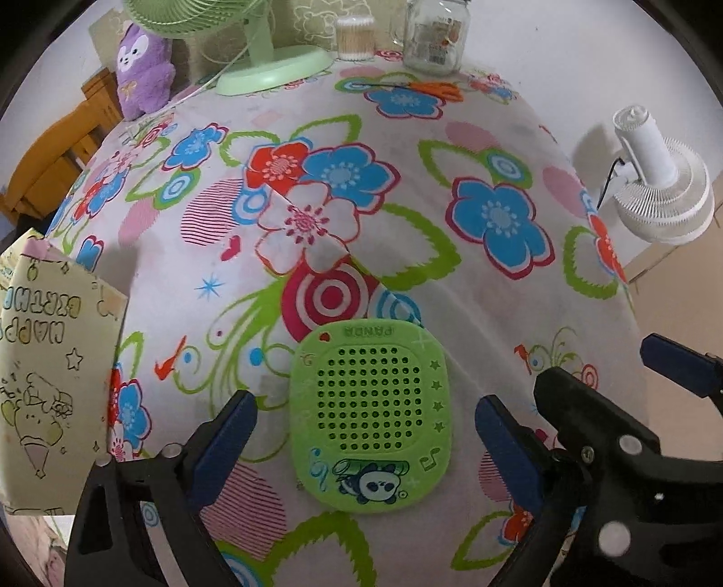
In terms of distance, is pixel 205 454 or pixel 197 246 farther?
pixel 197 246

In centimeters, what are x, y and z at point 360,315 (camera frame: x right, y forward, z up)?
(-0.2, 13.9, 0.0)

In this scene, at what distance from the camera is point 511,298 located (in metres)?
0.141

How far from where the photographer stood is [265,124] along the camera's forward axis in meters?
0.206

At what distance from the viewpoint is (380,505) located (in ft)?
0.331

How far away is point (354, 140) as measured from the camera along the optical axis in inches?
7.47

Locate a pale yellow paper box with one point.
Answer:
(49, 384)

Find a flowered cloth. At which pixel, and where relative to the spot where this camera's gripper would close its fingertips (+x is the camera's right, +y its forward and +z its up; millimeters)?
[492,149], offset (111, 60, 178)

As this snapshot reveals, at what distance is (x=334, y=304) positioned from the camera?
14.1 centimetres

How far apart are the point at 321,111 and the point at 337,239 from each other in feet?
0.531

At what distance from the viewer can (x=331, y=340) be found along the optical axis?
0.126 meters

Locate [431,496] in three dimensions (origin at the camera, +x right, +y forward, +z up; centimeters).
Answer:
(3.2, 10.7, -8.4)

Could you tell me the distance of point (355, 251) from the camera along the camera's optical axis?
151mm

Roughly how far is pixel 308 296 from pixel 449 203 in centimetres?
10.8

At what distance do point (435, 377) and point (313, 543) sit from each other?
0.102m

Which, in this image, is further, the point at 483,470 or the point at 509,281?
the point at 509,281

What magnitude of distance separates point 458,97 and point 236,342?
0.325 metres

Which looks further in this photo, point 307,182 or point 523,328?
point 307,182

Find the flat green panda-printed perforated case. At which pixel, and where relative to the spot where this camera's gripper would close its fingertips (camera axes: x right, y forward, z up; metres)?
[372,415], offset (0.004, -0.014, -0.009)

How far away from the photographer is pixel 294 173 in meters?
0.175

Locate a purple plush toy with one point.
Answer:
[142,67]
